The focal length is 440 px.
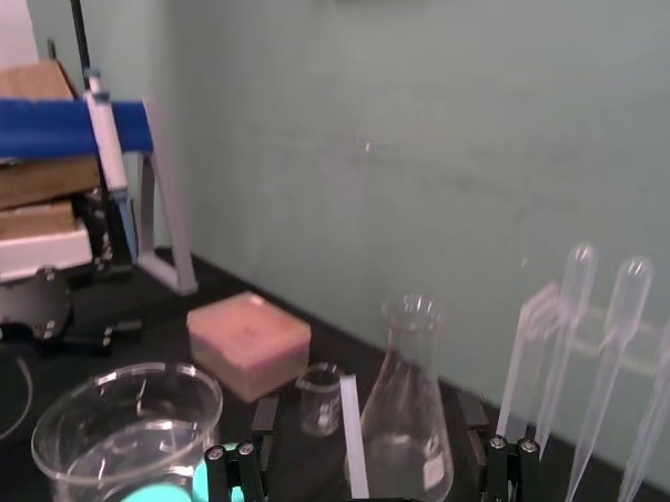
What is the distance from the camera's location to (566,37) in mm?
545

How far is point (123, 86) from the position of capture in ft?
5.03

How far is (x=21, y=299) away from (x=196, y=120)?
96.9 centimetres

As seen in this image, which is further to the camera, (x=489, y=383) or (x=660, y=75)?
(x=489, y=383)

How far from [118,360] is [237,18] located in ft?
2.73

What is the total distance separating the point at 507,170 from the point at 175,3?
1029 millimetres

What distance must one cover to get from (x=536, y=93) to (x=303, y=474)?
1.796 ft

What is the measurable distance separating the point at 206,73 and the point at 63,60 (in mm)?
1325

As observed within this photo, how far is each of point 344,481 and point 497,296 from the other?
44.2cm

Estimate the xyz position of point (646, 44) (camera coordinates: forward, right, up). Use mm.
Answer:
(491, 355, 236)

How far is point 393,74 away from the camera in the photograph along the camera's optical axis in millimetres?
739

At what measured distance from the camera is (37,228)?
61.90 inches

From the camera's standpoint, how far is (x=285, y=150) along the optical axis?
985 mm

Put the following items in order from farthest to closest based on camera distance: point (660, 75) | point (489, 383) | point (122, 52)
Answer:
1. point (122, 52)
2. point (489, 383)
3. point (660, 75)

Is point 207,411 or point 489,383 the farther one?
point 489,383

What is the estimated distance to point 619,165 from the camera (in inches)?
21.01

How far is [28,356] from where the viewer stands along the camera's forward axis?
49.9 cm

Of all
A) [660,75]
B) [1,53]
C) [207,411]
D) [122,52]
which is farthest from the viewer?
[1,53]

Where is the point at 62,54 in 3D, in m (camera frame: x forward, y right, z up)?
(2.013, -1.245, 0.899)

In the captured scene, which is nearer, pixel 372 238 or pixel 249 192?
pixel 372 238

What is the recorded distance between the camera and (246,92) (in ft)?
3.41

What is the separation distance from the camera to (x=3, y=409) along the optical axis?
41.7cm

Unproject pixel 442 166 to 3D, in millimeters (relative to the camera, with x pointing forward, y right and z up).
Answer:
(712, 175, 138)
